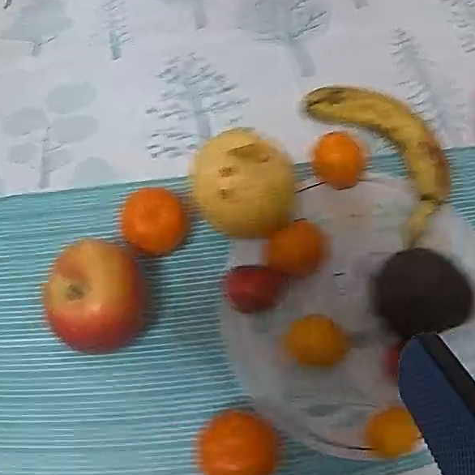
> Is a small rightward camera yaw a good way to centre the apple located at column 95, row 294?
no
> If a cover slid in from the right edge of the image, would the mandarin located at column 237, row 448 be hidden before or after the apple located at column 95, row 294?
before
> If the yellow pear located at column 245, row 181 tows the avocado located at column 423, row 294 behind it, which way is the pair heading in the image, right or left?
left
